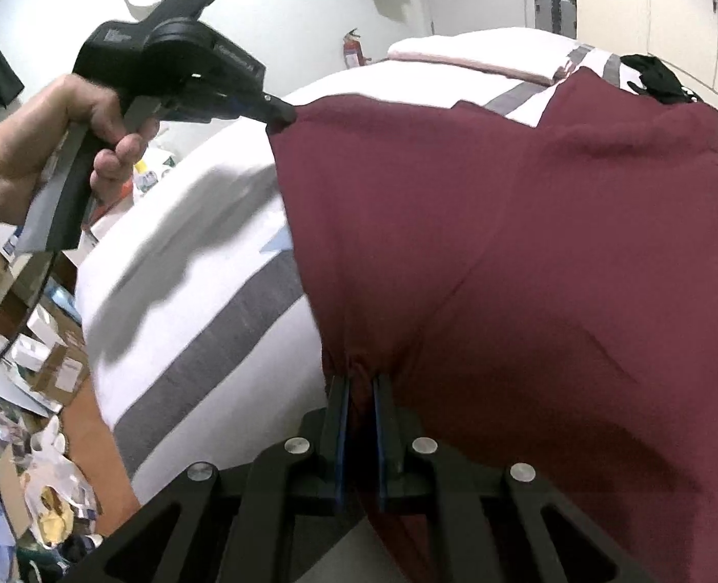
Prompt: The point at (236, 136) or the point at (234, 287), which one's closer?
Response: The point at (234, 287) is the nearer one.

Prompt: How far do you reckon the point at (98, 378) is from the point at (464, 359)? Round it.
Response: Around 24 cm, point to point.

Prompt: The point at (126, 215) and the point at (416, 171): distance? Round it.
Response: I'd say 36 cm.

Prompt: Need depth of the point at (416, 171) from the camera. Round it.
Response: I'd estimate 19 cm.

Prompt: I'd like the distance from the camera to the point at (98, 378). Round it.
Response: The point at (98, 378) sits about 17 cm away.

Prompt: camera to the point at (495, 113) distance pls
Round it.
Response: 23 cm or so.

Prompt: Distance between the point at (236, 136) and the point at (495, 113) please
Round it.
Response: roughly 30 cm

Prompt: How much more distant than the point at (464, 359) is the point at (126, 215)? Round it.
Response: It's 20 cm deeper.

